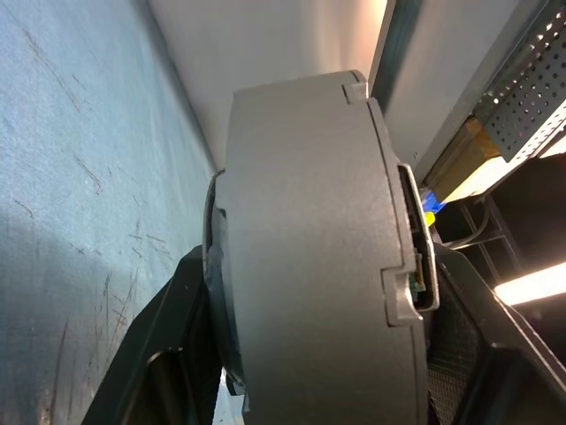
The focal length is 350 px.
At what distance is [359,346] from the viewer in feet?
0.199

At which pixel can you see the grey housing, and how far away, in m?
(309,248), 0.063 m

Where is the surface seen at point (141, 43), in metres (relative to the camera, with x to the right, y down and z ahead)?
(-0.162, -0.197, 0.396)

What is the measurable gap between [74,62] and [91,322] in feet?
0.521

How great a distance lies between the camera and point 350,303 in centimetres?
6.1

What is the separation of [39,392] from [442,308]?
0.417 ft

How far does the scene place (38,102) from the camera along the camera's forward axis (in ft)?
0.528

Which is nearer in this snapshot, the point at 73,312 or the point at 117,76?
the point at 73,312

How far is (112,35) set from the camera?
29.9 cm

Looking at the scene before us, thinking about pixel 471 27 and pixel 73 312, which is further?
pixel 471 27

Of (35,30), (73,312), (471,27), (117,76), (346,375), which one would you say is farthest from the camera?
(471,27)

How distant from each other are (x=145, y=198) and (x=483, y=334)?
266mm

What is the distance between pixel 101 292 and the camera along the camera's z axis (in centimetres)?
16.9

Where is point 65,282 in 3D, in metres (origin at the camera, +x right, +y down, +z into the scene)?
(-0.090, 0.027, 0.143)

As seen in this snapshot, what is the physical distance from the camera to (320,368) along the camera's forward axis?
61 mm

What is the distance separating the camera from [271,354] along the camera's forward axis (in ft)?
0.202

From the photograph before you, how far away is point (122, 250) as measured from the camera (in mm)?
208

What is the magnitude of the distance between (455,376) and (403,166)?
1.72 inches
